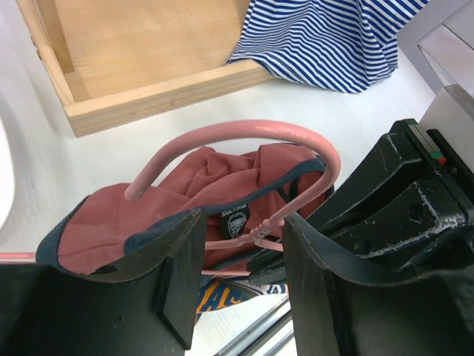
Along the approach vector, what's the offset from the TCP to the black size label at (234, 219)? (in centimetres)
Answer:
6.8 centimetres.
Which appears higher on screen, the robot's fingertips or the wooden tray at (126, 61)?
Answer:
The wooden tray at (126, 61).
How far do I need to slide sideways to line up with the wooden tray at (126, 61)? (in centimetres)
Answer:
17.1 centimetres left.
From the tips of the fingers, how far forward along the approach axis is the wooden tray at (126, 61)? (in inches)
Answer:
12.5 inches.
